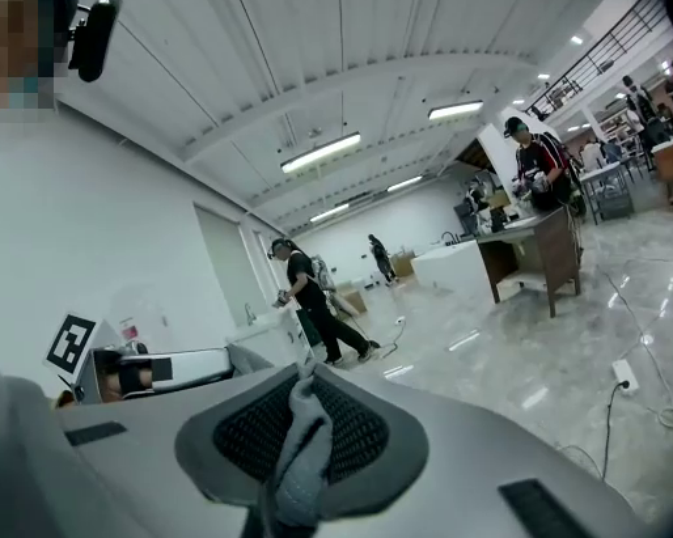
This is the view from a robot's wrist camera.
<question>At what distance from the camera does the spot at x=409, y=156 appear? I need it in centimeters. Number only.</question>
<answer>428.6</answer>
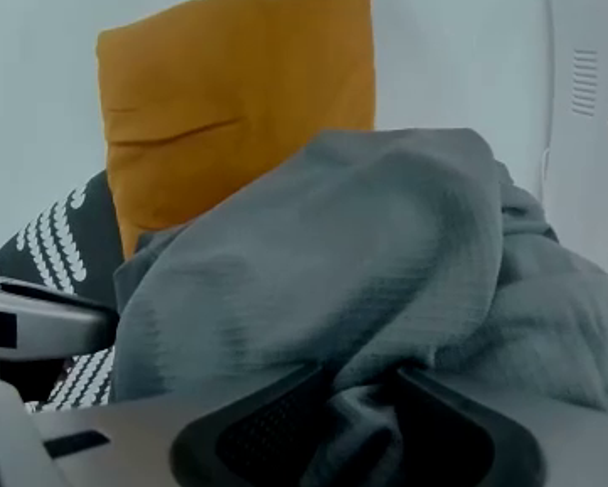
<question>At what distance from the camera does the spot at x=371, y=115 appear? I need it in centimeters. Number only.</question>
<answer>25.3</answer>
